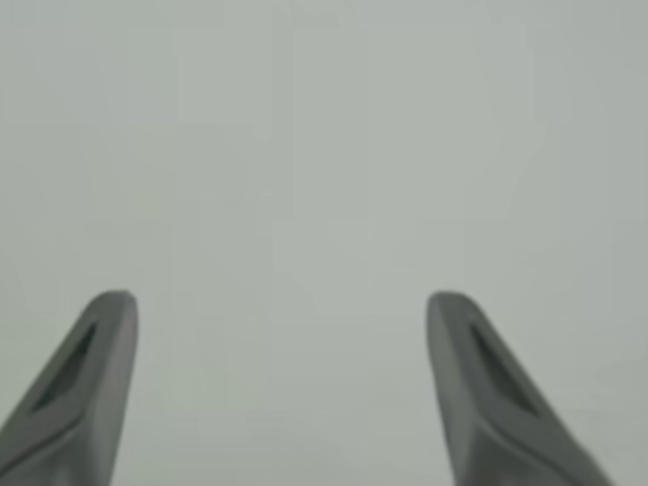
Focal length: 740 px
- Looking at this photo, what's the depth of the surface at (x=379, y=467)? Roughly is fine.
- Approximately 58 centimetres.
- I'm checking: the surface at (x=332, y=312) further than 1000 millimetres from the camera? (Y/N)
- N.
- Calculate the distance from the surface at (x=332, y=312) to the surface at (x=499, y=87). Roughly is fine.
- Roughly 20 centimetres in a straight line.
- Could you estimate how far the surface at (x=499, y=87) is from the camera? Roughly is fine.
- I'd say 53 centimetres.
